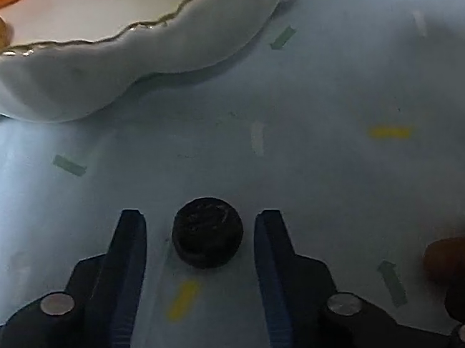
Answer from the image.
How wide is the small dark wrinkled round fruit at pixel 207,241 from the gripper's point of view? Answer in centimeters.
2.1 cm
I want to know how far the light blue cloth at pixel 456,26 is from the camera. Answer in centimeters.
17.8 cm
